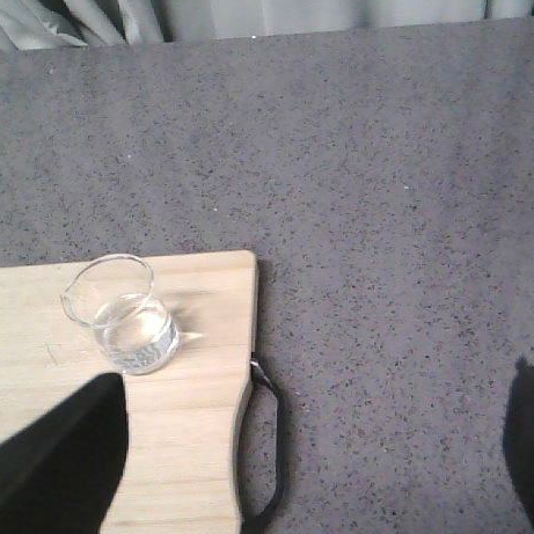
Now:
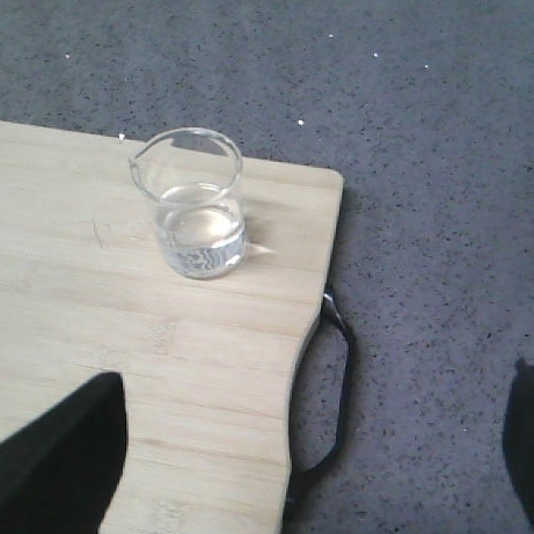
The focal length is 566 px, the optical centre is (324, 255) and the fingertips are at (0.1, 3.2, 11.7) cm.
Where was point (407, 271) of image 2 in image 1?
[322, 323]
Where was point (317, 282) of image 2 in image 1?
[243, 353]
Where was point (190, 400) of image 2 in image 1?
[150, 481]
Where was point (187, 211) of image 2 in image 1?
[118, 324]
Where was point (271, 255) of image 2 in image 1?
[201, 338]
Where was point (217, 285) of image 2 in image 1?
[159, 376]
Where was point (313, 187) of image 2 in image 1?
[229, 269]
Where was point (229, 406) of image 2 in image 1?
[183, 478]
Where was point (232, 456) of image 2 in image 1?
[190, 520]
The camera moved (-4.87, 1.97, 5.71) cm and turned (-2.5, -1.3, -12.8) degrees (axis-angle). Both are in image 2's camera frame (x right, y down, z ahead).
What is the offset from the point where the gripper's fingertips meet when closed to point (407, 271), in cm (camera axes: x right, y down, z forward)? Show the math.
In image 1: (322, 323)
Lens distortion: small
With the camera's turn undone = (322, 323) rotated by (2.5, 1.3, 12.8) degrees = (323, 298)
Disparity in x = 323 - 407 = -84 px
Pixels from centre = 323 - 324 = -1 px
Depth = (focal length × move right - pixels from centre × move ahead) / disparity = (566 × (-4.87) - (-1) × 5.71) / (-84) = (-2756.42 - (-5.71)) / (-84) = -2750.71 / (-84) = 32.7 cm
Right of the camera = (x - centre x) × depth / focal length = (407 - 324) × 32.7 / 566 = 4.8 cm
Down from the camera = (y - centre y) × depth / focal length = (271 - 255) × 32.7 / 566 = 0.9 cm
Offset = (right, down, depth) - fingertips = (4.8, 0.9, 32.7) - (0.1, 3.2, 11.7) = (4.7, -2.3, 21.0) cm
Between the fingers? no
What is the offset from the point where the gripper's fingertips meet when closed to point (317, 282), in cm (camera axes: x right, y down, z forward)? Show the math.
In image 1: (243, 353)
Lens distortion: small
With the camera's turn undone = (243, 353) rotated by (2.5, 1.3, 12.8) degrees = (240, 309)
Disparity in x = 240 - 317 = -77 px
Pixels from centre = 240 - 324 = -84 px
Depth = (focal length × move right - pixels from centre × move ahead) / disparity = (566 × (-4.87) - (-84) × 5.71) / (-77) = (-2756.42 - (-479.64)) / (-77) = -2276.78 / (-77) = 29.6 cm
Right of the camera = (x - centre x) × depth / focal length = (317 - 324) × 29.6 / 566 = -0.4 cm
Down from the camera = (y - centre y) × depth / focal length = (282 - 255) × 29.6 / 566 = 1.4 cm
Offset = (right, down, depth) - fingertips = (-0.4, 1.4, 29.6) - (0.1, 3.2, 11.7) = (-0.5, -1.8, 17.9) cm
Between the fingers? no
